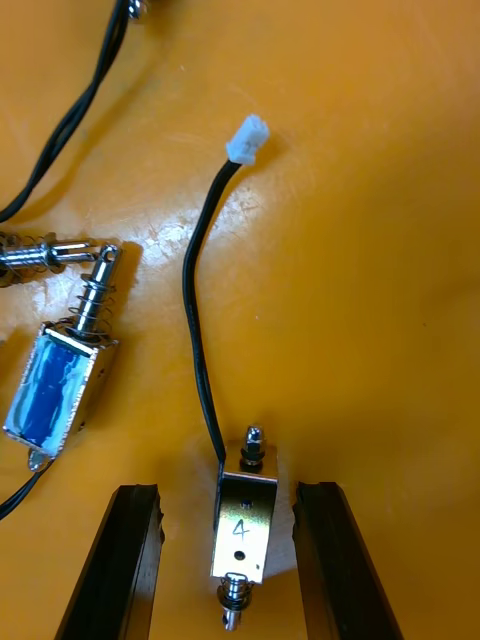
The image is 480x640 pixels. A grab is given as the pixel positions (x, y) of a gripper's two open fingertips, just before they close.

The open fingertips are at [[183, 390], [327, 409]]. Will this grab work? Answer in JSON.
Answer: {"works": false, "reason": "misses"}

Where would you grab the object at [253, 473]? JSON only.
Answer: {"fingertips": [[177, 516], [310, 534]]}

